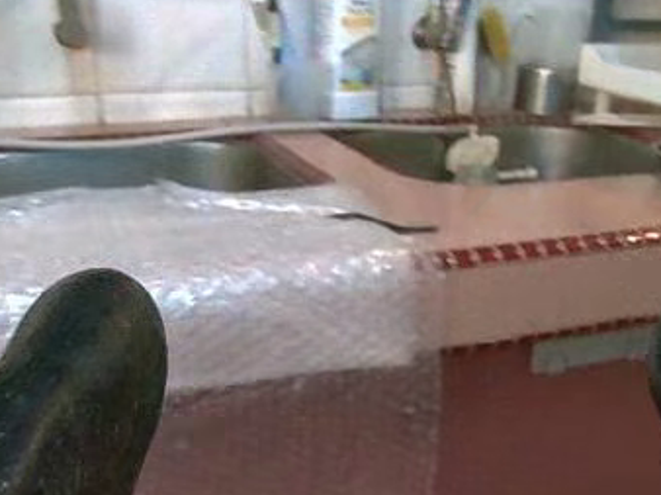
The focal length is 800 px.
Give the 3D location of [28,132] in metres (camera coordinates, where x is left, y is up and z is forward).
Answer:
(0.355, 0.135, 0.947)

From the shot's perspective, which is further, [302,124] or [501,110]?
[501,110]

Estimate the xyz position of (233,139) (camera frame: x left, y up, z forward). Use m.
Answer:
(0.116, 0.128, 0.959)

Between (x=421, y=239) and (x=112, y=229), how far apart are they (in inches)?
8.93

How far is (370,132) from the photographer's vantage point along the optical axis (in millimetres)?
1017

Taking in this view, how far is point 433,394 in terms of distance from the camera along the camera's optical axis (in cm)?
57.5

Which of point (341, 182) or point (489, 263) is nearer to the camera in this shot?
point (489, 263)

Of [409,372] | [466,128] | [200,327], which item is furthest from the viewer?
[466,128]

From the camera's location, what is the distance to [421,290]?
0.556 meters

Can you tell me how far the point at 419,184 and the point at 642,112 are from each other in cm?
47.0

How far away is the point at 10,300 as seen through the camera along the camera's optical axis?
1.517 feet

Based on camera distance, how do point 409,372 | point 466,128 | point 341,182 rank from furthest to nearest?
1. point 466,128
2. point 341,182
3. point 409,372

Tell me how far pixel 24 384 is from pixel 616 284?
2.031 ft

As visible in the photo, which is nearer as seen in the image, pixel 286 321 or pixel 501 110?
pixel 286 321

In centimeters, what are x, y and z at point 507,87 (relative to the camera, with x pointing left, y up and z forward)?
(-24.9, 22.5, 112.0)

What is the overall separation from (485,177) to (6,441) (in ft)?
3.509

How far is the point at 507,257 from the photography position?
589 millimetres

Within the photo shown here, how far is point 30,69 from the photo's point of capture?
0.953m

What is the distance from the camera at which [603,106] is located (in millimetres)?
1132

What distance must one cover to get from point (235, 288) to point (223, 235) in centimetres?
5.7

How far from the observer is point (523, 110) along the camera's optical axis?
1.155 meters

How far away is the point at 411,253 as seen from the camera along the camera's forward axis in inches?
22.13

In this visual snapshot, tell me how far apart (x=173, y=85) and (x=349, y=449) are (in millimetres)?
612
